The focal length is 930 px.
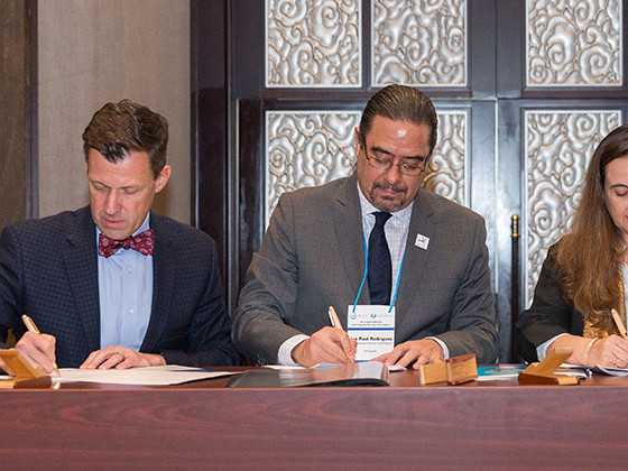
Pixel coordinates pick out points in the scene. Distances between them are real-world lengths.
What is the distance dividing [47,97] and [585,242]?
86.8 inches

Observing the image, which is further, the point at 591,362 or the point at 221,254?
the point at 221,254

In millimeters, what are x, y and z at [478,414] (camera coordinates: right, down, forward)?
(301, 328, 1693)

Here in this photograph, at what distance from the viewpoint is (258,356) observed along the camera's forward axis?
264cm

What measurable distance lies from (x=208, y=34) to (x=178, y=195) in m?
0.90

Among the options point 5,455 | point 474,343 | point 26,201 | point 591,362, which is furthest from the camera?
point 26,201

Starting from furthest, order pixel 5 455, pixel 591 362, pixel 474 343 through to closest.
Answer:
pixel 474 343
pixel 591 362
pixel 5 455

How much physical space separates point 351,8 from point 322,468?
369 centimetres

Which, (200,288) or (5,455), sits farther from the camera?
(200,288)

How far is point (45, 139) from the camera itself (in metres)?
3.75

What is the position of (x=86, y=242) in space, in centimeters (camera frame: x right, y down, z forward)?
(-66, 2, 274)

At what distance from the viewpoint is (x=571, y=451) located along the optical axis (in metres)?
1.68

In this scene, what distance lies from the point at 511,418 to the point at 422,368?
20 centimetres

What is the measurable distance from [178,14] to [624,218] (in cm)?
299

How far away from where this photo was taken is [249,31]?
5.02m

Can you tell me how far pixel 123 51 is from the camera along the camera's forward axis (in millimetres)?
4517

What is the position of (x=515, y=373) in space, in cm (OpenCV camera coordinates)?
(45, 31, 204)

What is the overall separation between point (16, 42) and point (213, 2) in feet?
5.54

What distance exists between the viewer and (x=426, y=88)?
493 centimetres

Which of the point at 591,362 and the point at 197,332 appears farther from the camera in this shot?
the point at 197,332

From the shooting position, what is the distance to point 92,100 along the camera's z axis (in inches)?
164

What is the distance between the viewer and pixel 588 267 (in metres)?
2.73

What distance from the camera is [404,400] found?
1691 mm
